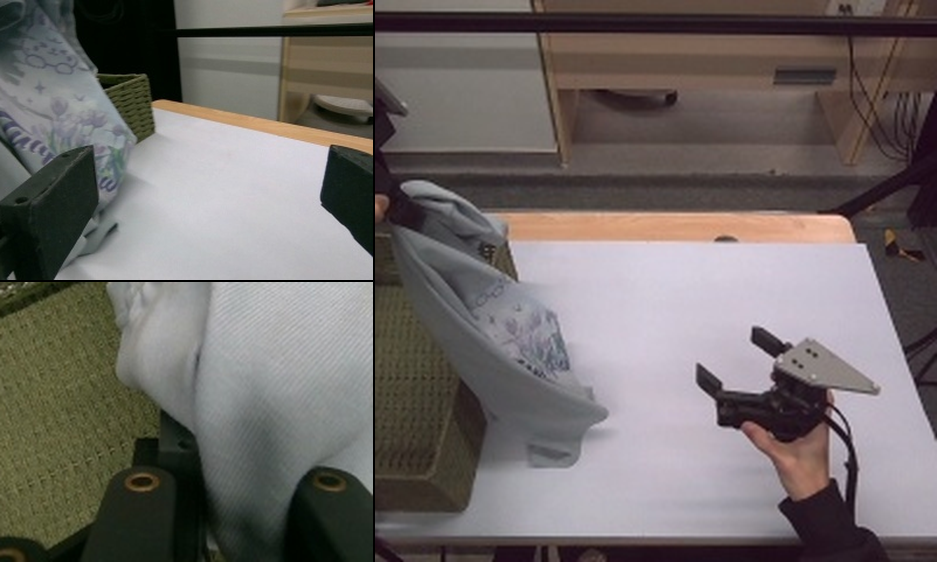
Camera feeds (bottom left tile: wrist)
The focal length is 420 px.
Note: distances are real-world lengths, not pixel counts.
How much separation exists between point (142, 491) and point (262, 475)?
0.022m

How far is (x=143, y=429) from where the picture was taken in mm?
414

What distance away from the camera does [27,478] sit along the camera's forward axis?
413 mm

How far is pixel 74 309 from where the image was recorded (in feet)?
1.360

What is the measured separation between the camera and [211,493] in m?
0.083

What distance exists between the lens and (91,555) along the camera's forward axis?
0.058 metres

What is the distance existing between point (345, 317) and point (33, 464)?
0.388 meters

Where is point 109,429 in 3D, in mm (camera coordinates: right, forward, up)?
(-77, 415, -7)

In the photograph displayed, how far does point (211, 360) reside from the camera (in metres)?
0.076

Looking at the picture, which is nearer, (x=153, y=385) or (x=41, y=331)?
(x=153, y=385)

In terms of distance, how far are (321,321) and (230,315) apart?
0.053 feet

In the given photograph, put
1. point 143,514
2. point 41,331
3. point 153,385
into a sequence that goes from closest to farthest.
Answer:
point 143,514 < point 153,385 < point 41,331

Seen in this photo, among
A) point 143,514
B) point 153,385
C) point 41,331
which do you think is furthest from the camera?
point 41,331

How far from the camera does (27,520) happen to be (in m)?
0.412

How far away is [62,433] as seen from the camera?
0.414 meters

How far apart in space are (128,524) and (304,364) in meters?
0.040

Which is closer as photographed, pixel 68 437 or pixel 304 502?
pixel 304 502

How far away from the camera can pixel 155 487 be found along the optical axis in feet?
0.244

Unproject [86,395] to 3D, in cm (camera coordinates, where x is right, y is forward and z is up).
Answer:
(-10.1, 41.4, 2.7)

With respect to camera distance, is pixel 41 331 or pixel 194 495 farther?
pixel 41 331

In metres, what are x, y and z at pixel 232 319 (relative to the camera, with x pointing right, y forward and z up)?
(0.008, 0.076, 0.019)

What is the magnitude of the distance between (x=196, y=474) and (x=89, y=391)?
0.345m
